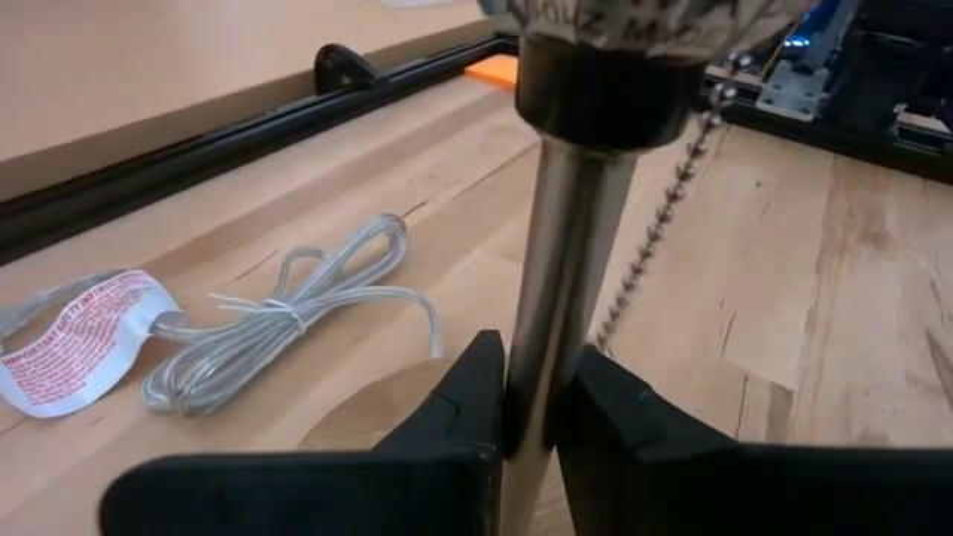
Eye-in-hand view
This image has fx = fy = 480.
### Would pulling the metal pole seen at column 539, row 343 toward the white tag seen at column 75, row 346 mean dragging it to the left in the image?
Yes

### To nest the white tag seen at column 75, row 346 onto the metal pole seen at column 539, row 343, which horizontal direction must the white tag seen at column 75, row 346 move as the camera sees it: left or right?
Right

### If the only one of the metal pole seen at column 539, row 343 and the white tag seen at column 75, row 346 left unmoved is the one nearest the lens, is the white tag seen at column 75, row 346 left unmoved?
No

